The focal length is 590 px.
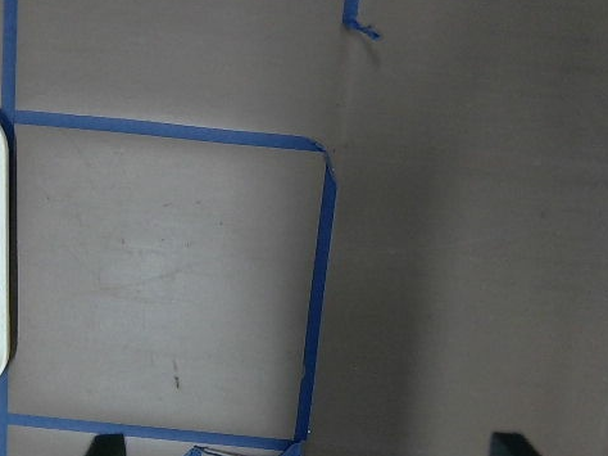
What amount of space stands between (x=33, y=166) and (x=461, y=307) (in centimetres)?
33.7

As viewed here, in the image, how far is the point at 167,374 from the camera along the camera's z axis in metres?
0.461

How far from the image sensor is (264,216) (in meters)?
0.442

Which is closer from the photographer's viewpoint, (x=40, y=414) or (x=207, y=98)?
(x=207, y=98)

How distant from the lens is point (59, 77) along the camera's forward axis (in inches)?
16.48

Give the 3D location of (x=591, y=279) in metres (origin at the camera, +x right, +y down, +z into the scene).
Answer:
(0.216, 0.039, 0.462)

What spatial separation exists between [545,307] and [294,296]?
191mm

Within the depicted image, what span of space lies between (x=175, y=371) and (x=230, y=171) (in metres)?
0.163

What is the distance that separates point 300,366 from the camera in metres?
0.464

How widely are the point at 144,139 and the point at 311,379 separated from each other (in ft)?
0.733

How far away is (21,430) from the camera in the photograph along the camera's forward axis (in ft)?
1.520

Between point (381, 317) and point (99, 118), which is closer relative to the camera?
point (99, 118)

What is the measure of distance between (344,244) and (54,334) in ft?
0.770

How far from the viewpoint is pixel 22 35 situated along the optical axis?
0.412 meters

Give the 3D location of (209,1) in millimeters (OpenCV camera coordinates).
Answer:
(-66, -158, 415)

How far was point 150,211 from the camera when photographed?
1.438ft

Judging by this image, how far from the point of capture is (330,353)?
463 millimetres

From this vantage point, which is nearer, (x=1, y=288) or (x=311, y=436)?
(x=1, y=288)

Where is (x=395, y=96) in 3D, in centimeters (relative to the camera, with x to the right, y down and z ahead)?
(6.5, -9.4, 43.1)

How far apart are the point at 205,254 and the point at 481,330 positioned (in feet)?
0.717

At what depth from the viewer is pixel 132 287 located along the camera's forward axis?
0.447 meters
